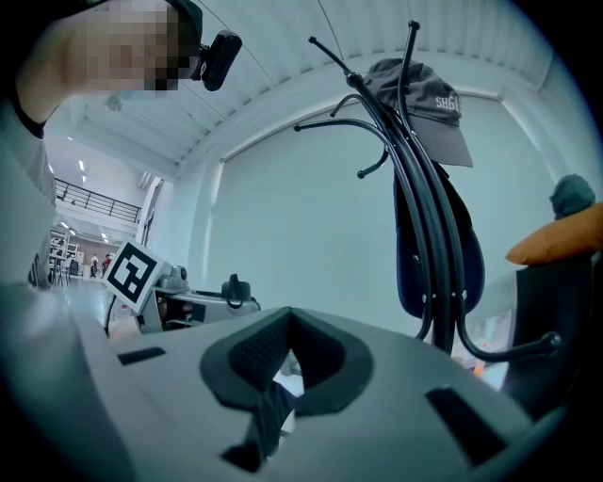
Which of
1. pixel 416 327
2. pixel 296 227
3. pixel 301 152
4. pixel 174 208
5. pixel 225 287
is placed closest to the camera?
pixel 225 287

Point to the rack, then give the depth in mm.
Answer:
[426,197], 145 mm

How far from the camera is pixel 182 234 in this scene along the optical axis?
4.516 feet

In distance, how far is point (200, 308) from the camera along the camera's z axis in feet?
0.43

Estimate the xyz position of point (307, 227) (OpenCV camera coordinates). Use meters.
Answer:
(0.068, -0.084, 0.912)

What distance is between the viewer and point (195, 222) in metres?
1.32

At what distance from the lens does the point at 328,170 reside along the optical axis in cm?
92.4

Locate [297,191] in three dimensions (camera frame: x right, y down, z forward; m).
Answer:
(0.001, -0.356, 1.005)

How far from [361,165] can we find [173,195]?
2.71m

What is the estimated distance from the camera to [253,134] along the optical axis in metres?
1.34

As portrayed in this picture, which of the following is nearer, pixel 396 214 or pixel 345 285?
pixel 396 214

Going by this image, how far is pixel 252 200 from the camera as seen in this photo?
1200 mm

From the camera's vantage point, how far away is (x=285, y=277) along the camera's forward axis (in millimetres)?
916

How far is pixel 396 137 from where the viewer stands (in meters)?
0.18

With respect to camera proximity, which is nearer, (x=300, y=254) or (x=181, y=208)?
(x=300, y=254)

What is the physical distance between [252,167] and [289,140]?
45.8cm

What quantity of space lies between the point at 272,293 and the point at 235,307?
83.4 cm

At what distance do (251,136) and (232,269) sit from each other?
145.1 cm

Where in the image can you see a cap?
[431, 103]
